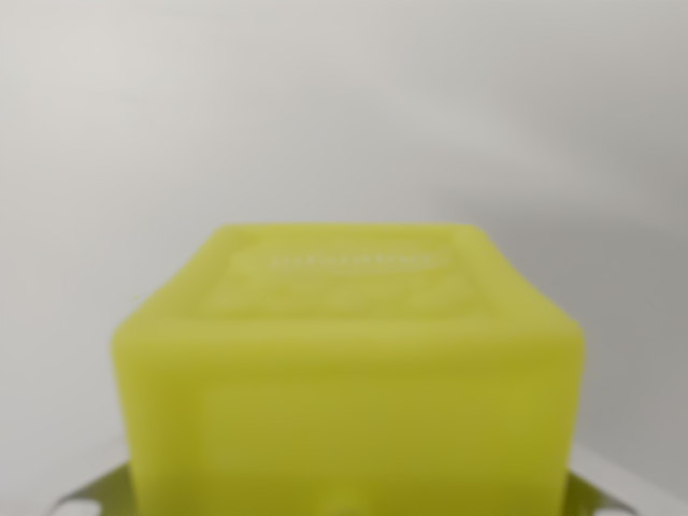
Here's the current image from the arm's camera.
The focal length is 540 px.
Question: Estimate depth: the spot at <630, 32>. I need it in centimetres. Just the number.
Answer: 20

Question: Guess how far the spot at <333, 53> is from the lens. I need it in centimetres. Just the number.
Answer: 20

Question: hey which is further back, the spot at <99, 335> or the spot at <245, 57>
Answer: spot at <99, 335>

